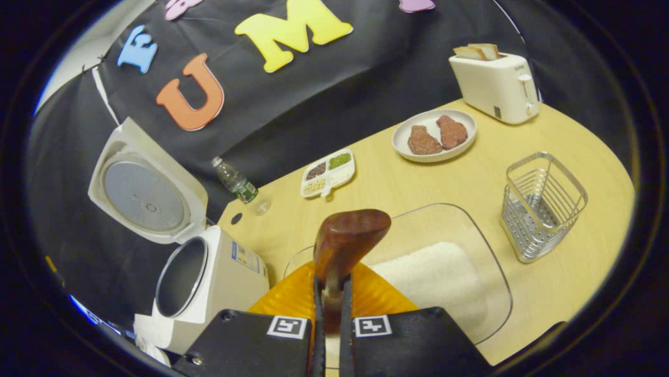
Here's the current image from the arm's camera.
How long would a straight line from the small bottle at (236, 182) to the wooden spoon at (351, 237) be in cm? A rough figure will do.

50cm

What's the range from the camera to the wooden spoon at (351, 237) in cm? A rough figure will do.

8cm

Can you tell how far the spot at (369, 283) is from the camera in cm? A rough figure will do.

10cm

i need the depth for the small bottle at (236, 182)
[cm] A rough figure will do.

50cm

